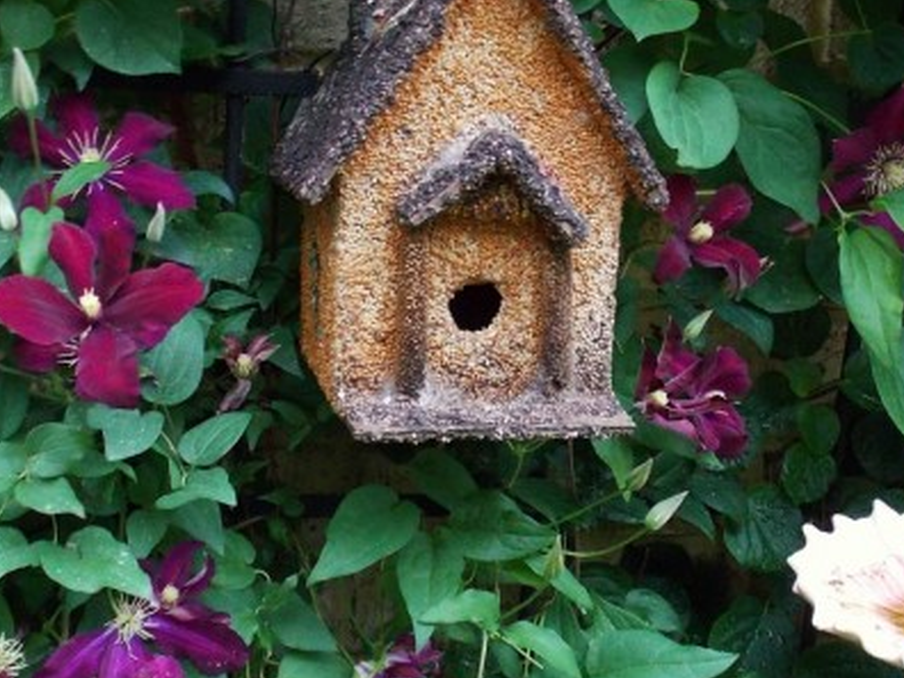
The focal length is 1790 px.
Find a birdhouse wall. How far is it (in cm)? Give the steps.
Pixel: (519, 256)
Opposite edges: (375, 391), (549, 21)
Apparent size = √((549 - 375)² + (391 - 21)²) = 409 px
True size ≈ 20.5 cm
Distance from the camera = focal length × true size / apparent size = 1790 × 20.5 / 409 = 89.7 cm
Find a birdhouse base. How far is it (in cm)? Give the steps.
Pixel: (482, 416)
Opposite edges: (343, 416), (633, 418)
Apparent size = √((633 - 343)² + (418 - 416)²) = 290 px
True size ≈ 14.6 cm
Distance from the camera = focal length × true size / apparent size = 1790 × 14.6 / 290 = 90.1 cm
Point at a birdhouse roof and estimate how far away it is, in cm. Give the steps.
Pixel: (421, 30)
Opposite edges: (277, 154), (567, 3)
Apparent size = √((567 - 277)² + (154 - 3)²) = 327 px
True size ≈ 16.1 cm
Distance from the camera = focal length × true size / apparent size = 1790 × 16.1 / 327 = 88.1 cm
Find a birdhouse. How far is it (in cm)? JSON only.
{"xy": [462, 181], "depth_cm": 87.2}
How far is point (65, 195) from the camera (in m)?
0.95
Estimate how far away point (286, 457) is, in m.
1.15
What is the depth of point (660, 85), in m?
1.04
